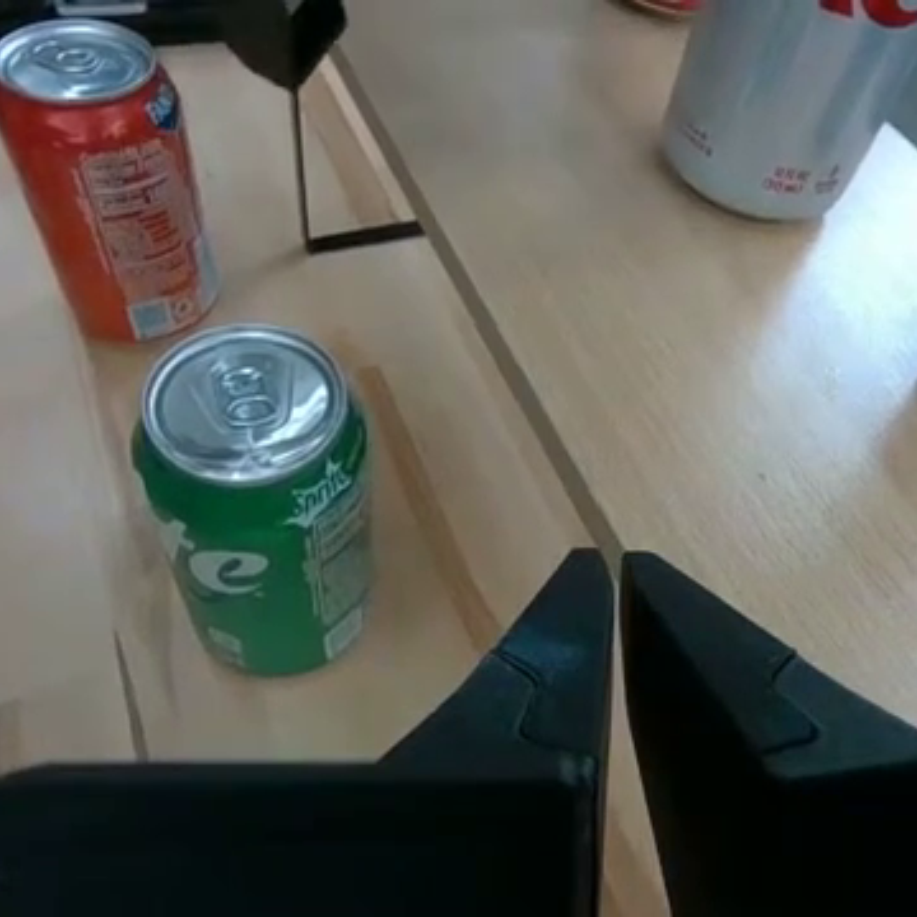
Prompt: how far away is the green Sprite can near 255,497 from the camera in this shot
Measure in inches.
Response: 8.3 in

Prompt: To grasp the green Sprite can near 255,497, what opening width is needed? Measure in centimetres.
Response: 5.7 cm

